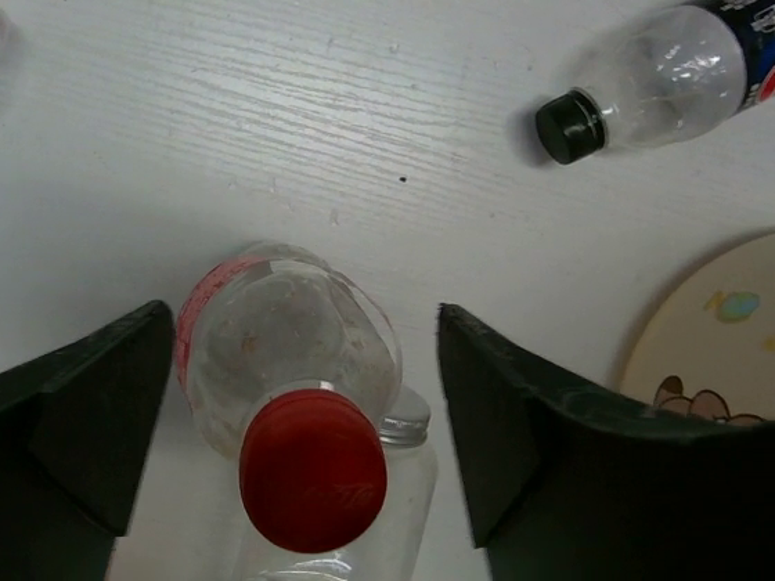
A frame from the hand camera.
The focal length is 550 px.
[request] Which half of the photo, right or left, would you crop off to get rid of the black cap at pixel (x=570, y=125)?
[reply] right
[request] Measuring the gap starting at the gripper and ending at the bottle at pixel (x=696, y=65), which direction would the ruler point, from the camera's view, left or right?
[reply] right
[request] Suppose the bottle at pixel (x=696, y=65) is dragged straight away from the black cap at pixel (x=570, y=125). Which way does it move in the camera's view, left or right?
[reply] right
